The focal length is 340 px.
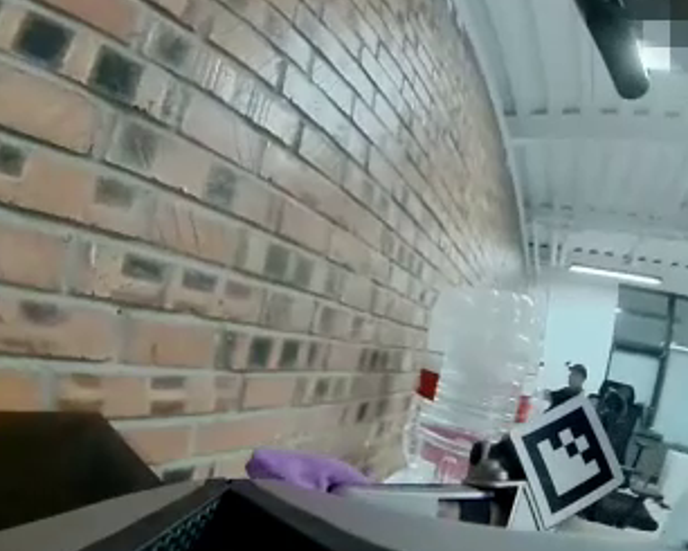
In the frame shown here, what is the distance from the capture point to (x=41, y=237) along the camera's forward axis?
7.69 inches

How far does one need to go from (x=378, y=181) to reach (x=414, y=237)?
0.236 m

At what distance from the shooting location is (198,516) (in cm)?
7.4

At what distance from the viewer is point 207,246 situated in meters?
0.347

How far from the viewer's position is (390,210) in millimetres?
738

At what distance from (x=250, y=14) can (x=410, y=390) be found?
0.989m

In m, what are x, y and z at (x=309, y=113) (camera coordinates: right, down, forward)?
(-0.040, -0.237, 0.481)

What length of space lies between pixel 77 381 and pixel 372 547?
11.65 inches

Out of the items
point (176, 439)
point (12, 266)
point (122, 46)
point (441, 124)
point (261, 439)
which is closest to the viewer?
point (12, 266)

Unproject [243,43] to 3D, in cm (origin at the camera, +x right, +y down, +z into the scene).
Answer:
(-10.2, -28.8, 36.4)

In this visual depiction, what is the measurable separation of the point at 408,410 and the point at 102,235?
101.3 centimetres

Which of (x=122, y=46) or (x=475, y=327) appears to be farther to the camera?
(x=475, y=327)

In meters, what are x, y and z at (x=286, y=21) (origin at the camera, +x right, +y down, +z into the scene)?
(-0.055, -0.362, 0.427)

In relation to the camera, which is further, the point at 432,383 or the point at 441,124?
the point at 441,124

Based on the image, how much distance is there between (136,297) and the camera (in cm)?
27.6

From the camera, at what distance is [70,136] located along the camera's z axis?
0.208 m

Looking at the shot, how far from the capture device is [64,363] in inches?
8.55

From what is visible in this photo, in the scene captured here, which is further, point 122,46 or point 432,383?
point 432,383

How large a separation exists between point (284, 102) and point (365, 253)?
316mm

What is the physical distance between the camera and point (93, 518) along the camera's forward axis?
0.184 ft

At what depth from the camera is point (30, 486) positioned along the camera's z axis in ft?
0.383

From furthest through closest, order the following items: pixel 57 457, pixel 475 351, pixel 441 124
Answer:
pixel 441 124 → pixel 475 351 → pixel 57 457

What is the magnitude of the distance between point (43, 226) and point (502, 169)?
2.401m
